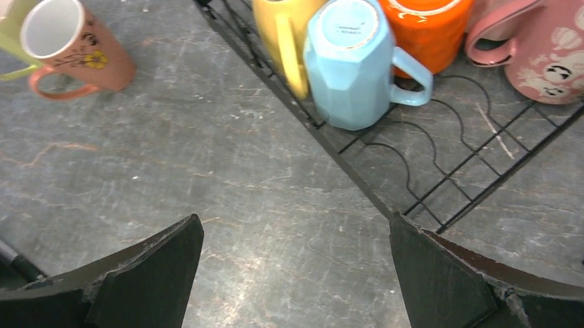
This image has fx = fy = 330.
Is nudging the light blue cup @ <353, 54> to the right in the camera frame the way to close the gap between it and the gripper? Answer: No.
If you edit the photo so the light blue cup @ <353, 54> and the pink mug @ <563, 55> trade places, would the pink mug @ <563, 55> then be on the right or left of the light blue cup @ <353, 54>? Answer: Left.
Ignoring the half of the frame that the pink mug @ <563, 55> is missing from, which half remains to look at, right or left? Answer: Right.
